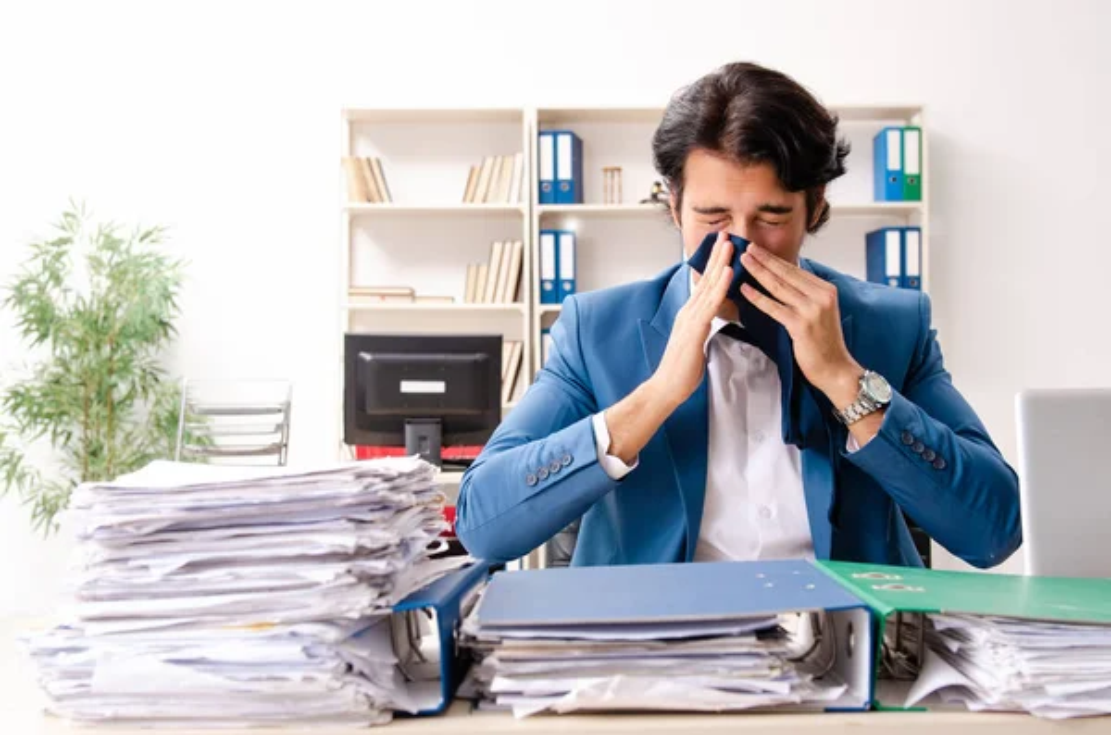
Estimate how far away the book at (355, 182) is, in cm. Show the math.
Edge pixels: (351, 156), (359, 202)
Physical size ≈ 19.5 cm
Size in the image = √((359 − 351)² + (202 − 156)²) = 47 px
Focal length ≈ 1090 px
Depth = focal length × physical size ÷ size in the image = 1090 × 19.5 ÷ 47 = 452.2 cm
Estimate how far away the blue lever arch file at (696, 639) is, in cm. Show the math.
Edge pixels: (477, 639), (873, 631)
Physical size ≈ 30.2 cm
Size in the image = √((873 − 477)² + (639 − 631)²) = 396 px
Depth = focal length × physical size ÷ size in the image = 1090 × 30.2 ÷ 396 = 83.1 cm
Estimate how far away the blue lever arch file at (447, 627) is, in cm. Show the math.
Edge pixels: (468, 565), (428, 716)
Physical size ≈ 12.3 cm
Size in the image = √((468 − 428)² + (716 − 565)²) = 156 px
Depth = focal length × physical size ÷ size in the image = 1090 × 12.3 ÷ 156 = 85.9 cm
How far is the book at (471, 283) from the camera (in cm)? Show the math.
Edge pixels: (472, 263), (469, 303)
Physical size ≈ 16.8 cm
Size in the image = √((472 − 469)² + (303 − 263)²) = 40 px
Depth = focal length × physical size ÷ size in the image = 1090 × 16.8 ÷ 40 = 457.8 cm
